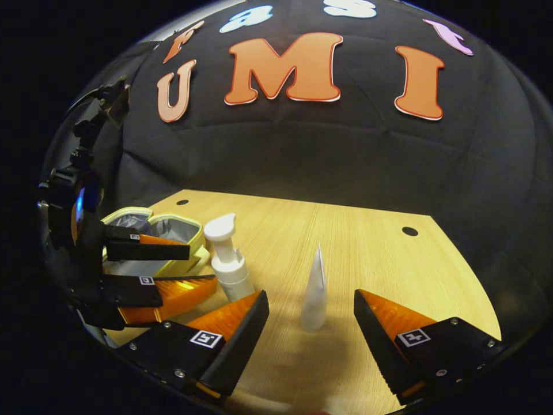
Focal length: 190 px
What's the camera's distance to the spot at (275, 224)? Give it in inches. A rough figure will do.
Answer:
It's roughly 21 inches from the lens.
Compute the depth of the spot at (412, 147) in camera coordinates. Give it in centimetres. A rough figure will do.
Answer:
Approximately 42 centimetres.
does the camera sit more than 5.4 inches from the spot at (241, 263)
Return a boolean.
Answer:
True
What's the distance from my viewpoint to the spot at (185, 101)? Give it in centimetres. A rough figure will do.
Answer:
Close to 55 centimetres.
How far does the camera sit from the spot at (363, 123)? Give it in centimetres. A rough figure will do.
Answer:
The depth is 44 centimetres.
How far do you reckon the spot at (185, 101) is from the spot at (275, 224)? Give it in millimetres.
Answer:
Roughly 652 millimetres.
